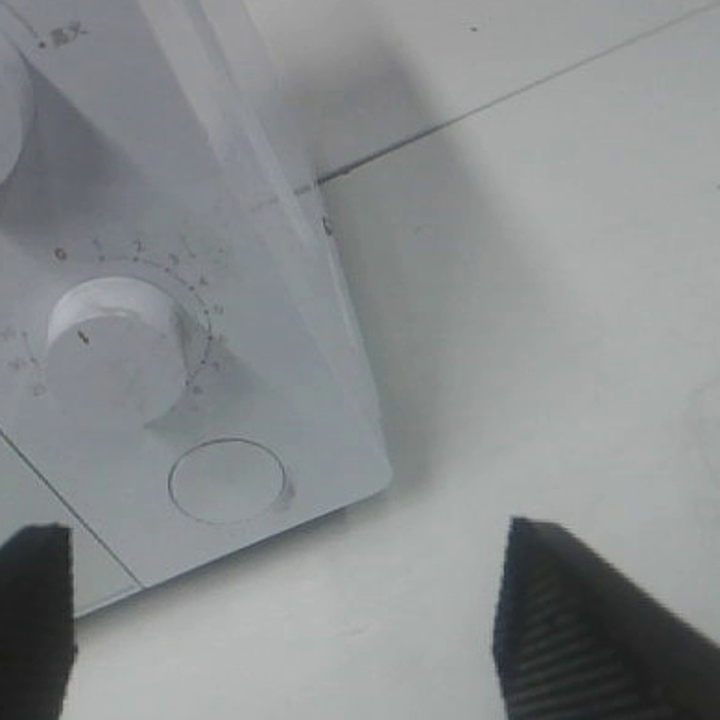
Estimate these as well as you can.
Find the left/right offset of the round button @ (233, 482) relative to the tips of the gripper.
13 millimeters left, approximately.
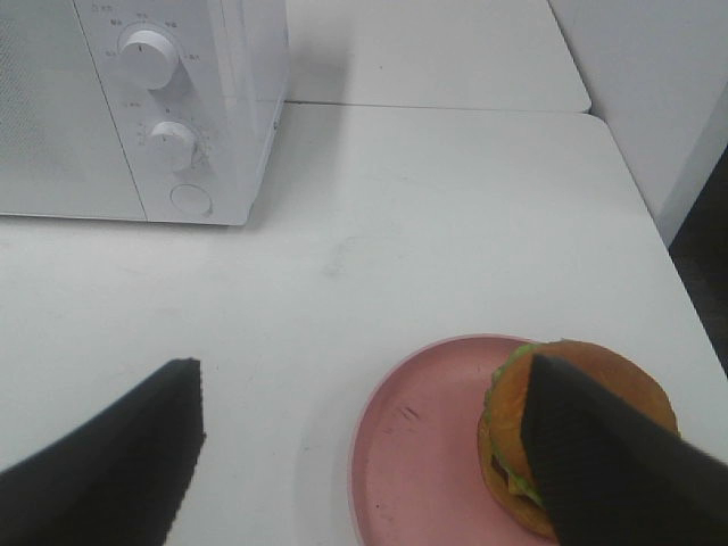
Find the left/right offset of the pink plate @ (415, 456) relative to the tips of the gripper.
40 millimeters right, approximately.
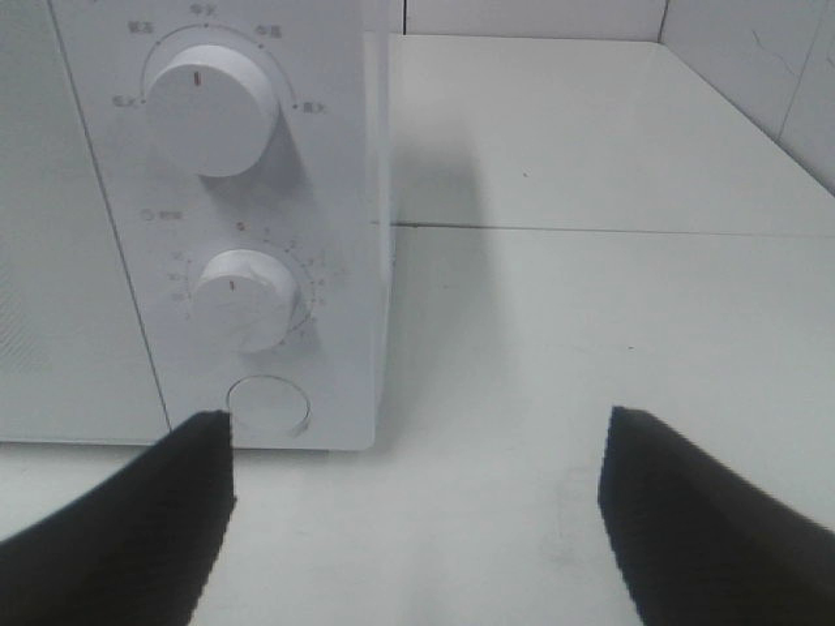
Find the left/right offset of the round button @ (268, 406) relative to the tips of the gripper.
63 millimeters left, approximately.
